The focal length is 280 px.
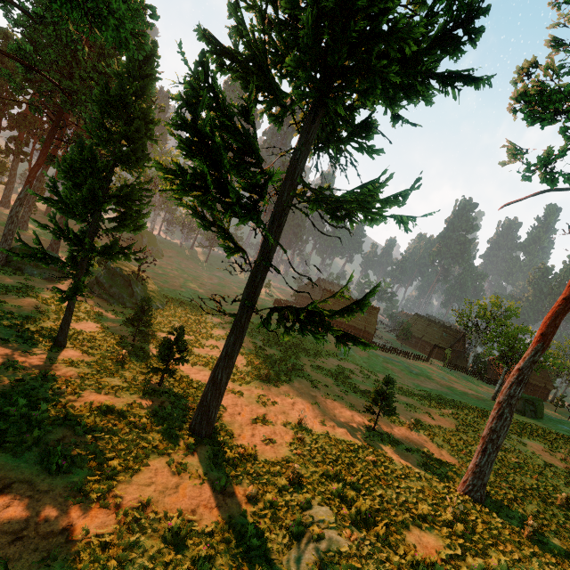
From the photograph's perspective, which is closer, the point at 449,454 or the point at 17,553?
the point at 17,553

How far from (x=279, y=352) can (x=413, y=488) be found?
1862cm

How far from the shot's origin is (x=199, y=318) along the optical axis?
3278cm

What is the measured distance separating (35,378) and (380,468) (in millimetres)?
15624

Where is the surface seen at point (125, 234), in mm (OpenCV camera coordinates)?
(-37092, -11675, 66125)

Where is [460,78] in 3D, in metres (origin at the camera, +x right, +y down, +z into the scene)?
(5.78, -6.77, 9.36)

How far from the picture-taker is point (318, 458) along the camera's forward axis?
1343cm

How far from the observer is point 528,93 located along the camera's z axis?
37.2 ft

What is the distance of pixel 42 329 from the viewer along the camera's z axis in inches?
662

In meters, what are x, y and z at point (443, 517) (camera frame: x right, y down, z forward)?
(5.85, 8.57, 10.48)

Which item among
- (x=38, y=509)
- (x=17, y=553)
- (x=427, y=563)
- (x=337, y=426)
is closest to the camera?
(x=17, y=553)

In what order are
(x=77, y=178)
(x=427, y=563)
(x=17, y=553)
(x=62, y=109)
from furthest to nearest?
(x=62, y=109), (x=77, y=178), (x=427, y=563), (x=17, y=553)

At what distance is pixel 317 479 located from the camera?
37.6 ft

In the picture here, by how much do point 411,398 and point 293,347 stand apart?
1314 cm

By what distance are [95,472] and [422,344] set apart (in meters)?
70.2

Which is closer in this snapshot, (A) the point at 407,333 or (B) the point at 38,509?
(B) the point at 38,509

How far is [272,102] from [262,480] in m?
14.6

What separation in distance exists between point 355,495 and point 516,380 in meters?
8.70

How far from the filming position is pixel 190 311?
33938 mm

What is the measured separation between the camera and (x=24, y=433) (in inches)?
340

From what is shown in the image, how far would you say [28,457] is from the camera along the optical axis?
25.9 feet

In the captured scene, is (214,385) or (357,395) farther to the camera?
(357,395)

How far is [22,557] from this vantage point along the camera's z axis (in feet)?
18.7
